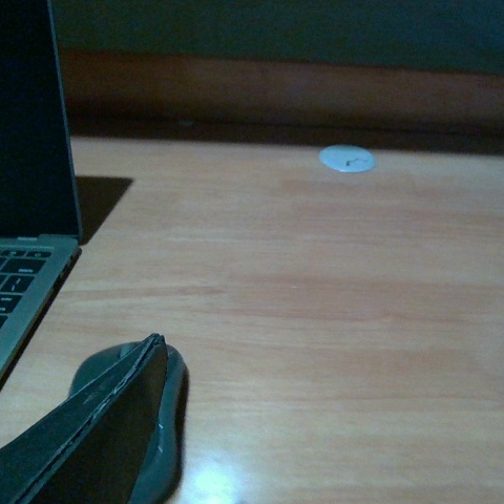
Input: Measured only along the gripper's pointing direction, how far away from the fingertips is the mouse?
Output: roughly 4.3 cm
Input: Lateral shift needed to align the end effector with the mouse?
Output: left by 7.4 cm
